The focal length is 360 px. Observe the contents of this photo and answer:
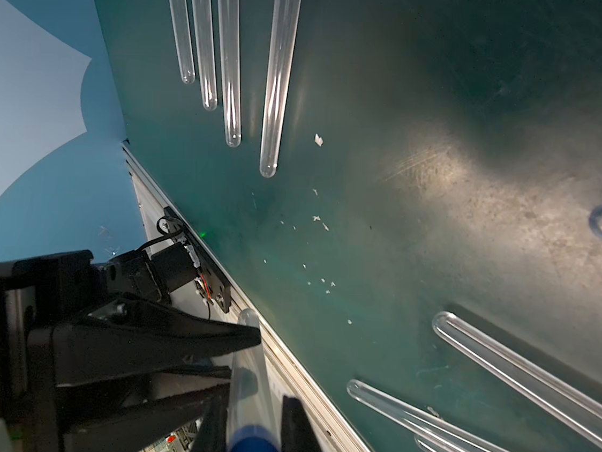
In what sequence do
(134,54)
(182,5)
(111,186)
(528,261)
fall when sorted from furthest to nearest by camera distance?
(111,186)
(134,54)
(182,5)
(528,261)

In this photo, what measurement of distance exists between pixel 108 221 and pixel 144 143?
0.295 metres

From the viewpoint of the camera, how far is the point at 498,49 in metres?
0.150

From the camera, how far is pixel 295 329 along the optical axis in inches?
15.10

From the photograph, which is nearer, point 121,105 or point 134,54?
point 134,54

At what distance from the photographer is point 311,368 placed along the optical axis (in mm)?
390

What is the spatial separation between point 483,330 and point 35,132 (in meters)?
0.694

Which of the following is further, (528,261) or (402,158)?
(402,158)

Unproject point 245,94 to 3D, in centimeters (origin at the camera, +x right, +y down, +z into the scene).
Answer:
(-4.8, -10.1, 29.0)

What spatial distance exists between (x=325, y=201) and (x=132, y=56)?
0.372m

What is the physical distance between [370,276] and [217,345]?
0.141 m

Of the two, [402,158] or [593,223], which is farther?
[402,158]

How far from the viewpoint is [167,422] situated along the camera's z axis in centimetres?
13.2

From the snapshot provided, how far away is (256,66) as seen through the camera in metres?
0.266

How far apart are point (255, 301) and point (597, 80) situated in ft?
1.206

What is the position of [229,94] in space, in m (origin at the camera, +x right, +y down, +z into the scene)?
(-0.063, -0.105, 0.299)

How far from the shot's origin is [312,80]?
0.228 metres

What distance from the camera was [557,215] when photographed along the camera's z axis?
159 millimetres

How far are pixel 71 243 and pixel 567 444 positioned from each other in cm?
83.1

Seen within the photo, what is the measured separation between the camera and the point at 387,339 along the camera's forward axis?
27.2cm

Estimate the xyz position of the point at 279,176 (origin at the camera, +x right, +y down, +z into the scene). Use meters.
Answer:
(-0.020, -0.039, 0.297)

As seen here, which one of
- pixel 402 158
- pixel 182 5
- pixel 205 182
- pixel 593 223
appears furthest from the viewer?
pixel 205 182

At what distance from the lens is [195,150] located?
1.354 feet
